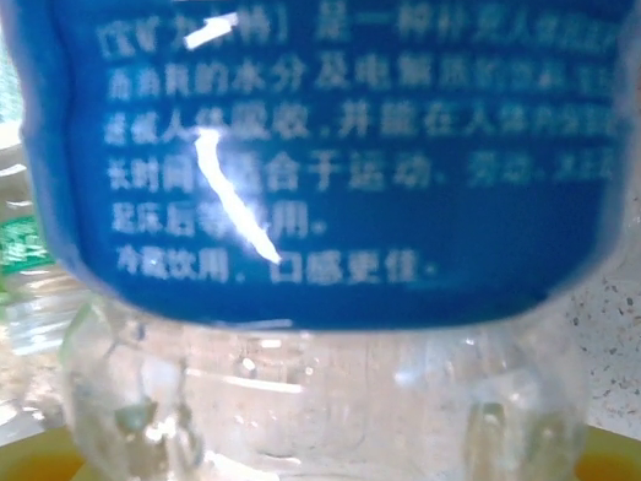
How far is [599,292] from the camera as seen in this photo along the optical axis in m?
0.20

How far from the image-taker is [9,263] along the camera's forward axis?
0.541 feet

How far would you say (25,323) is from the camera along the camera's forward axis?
16.5cm

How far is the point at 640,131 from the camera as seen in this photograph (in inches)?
8.36

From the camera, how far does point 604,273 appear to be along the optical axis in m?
0.20

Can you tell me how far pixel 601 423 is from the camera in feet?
0.65

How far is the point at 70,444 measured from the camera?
69mm

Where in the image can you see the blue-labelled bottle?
(337, 130)

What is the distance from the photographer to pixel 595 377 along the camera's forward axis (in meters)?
0.20
